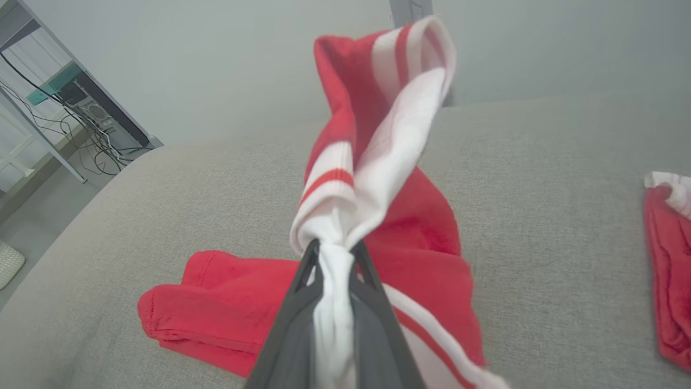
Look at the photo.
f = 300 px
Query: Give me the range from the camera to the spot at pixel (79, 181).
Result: 51.3 in
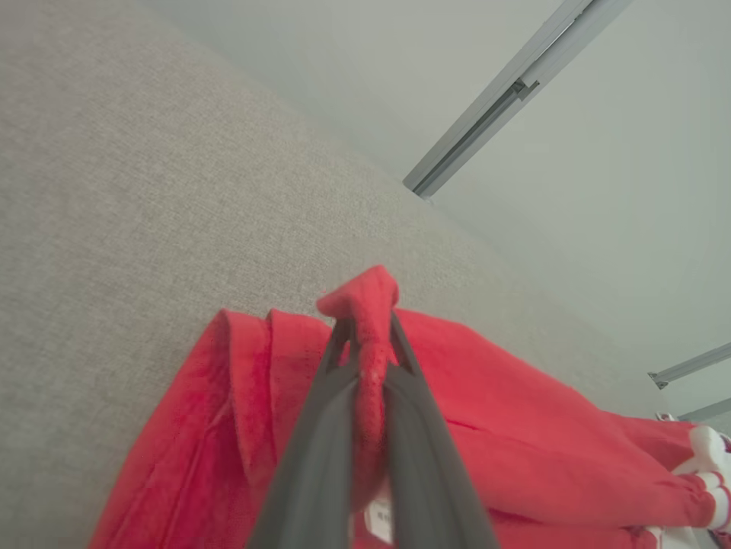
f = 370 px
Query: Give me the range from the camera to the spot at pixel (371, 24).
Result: 19.3 in
